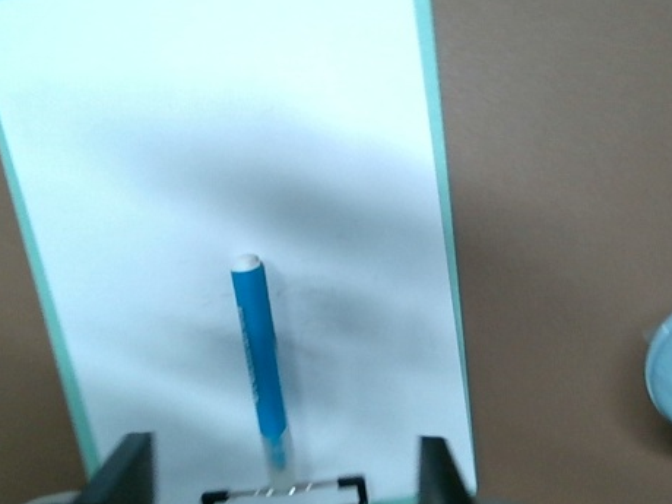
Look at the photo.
[request] Would you say the surface at (51, 360) sits under 200 mm away from the camera? Answer in JSON.
[reply] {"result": false}
[request] Range to the surface at (314, 205)? Give it in mm. Answer in JSON.
[reply] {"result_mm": 288}
[request] How much more depth does the surface at (76, 352) have than the surface at (303, 9)? Give it in mm. Answer in JSON.
[reply] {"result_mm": 40}
